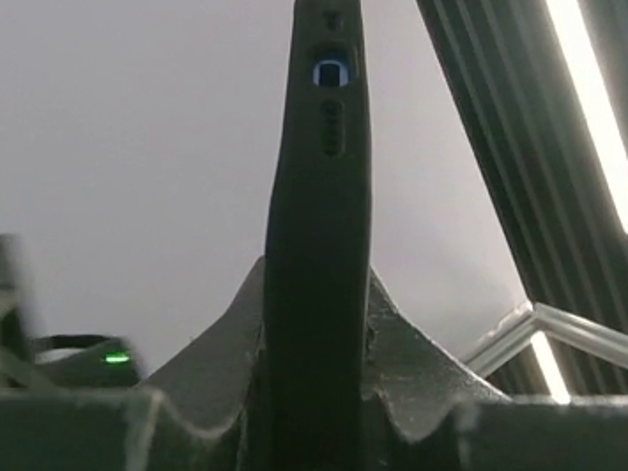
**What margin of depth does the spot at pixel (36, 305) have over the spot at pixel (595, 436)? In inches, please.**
30.6 inches

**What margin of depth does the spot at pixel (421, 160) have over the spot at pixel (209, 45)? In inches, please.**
6.1 inches

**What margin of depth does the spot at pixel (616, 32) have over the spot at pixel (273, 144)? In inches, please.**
49.7 inches

